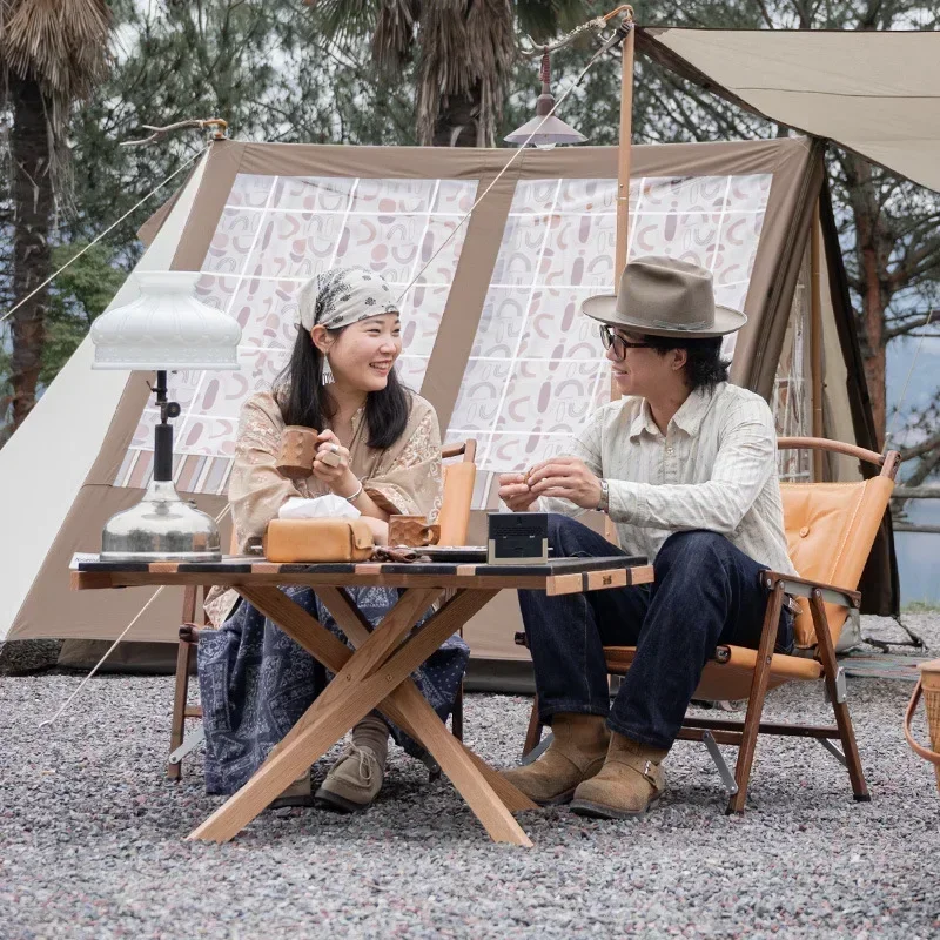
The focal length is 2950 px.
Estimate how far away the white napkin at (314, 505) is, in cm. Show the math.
Opposite edges: (278, 511), (359, 511)
True size ≈ 13.2 cm
Apparent size = 359 - 278 = 81 px
Distance from the camera = focal length × true size / apparent size = 2950 × 13.2 / 81 = 480.7 cm
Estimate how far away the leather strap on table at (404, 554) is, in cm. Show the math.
Opposite edges: (372, 554), (429, 556)
True size ≈ 9.1 cm
Apparent size = √((429 - 372)² + (556 - 554)²) = 57 px
Distance from the camera = focal length × true size / apparent size = 2950 × 9.1 / 57 = 471.0 cm
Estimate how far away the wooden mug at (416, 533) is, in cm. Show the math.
Opposite edges: (388, 531), (439, 532)
True size ≈ 8.6 cm
Apparent size = √((439 - 388)² + (532 - 531)²) = 51 px
Distance from the camera = focal length × true size / apparent size = 2950 × 8.6 / 51 = 497.5 cm
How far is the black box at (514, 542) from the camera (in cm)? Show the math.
Opposite edges: (487, 538), (547, 538)
True size ≈ 9.1 cm
Apparent size = 547 - 487 = 60 px
Distance from the camera = focal length × true size / apparent size = 2950 × 9.1 / 60 = 447.4 cm
